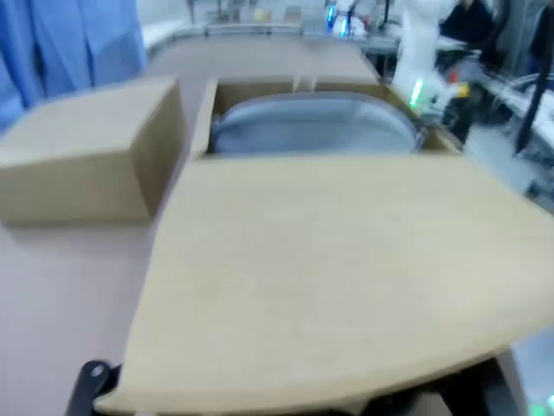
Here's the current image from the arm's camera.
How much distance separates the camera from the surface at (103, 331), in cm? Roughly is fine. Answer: 21 centimetres
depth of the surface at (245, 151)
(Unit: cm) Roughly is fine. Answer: 28 centimetres
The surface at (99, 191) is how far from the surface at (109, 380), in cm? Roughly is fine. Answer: 23 centimetres
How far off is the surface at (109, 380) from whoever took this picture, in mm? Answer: 80 millimetres
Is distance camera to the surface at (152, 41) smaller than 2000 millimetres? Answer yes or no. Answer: yes
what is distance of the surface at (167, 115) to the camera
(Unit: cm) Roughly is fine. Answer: 33 centimetres
